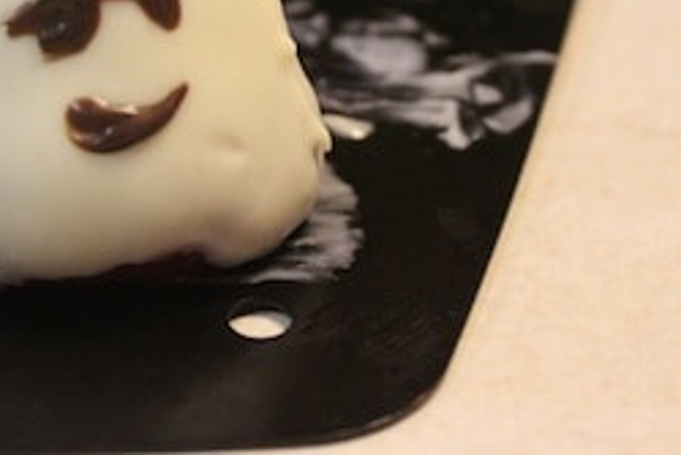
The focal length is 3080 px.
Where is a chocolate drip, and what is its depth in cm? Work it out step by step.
Position in the image: (118, 121)
Opposite edges: (69, 132), (189, 91)
Size in the image = sqrt((189 - 69)^2 + (132 - 91)^2) = 127 px
Physical size: about 1.1 cm
Distance = focal length * physical size / size in the image = 3080 * 1.1 / 127 = 26.7 cm
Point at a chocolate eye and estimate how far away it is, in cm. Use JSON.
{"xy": [58, 14], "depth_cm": 27.4}
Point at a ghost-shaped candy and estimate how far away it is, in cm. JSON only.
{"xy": [99, 93], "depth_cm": 27.5}
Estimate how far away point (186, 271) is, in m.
0.28
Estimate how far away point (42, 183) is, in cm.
27.4
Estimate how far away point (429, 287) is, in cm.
28.0
